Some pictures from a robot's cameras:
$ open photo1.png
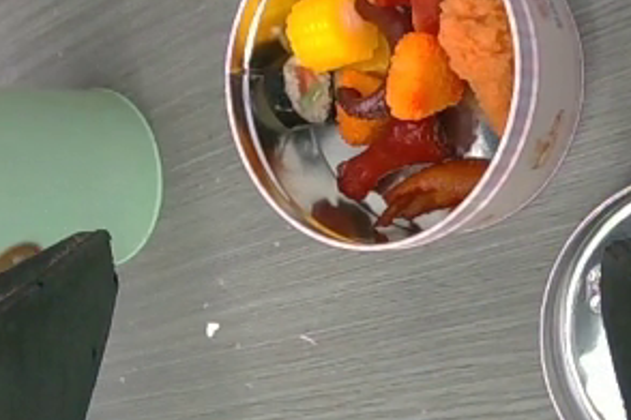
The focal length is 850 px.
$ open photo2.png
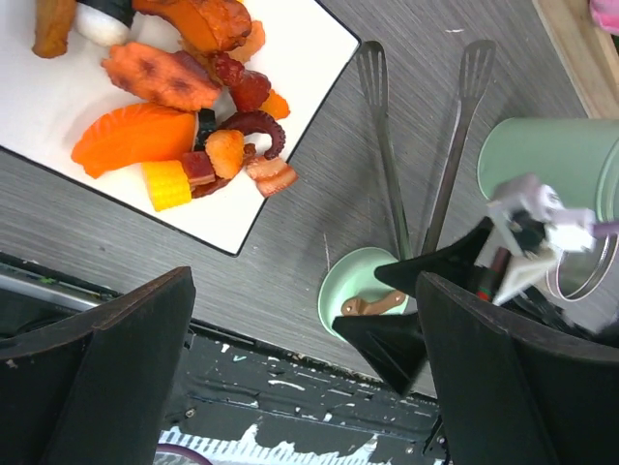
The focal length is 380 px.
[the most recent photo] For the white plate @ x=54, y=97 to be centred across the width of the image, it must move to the right.
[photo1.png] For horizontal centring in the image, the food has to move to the left.
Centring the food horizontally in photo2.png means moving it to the right.
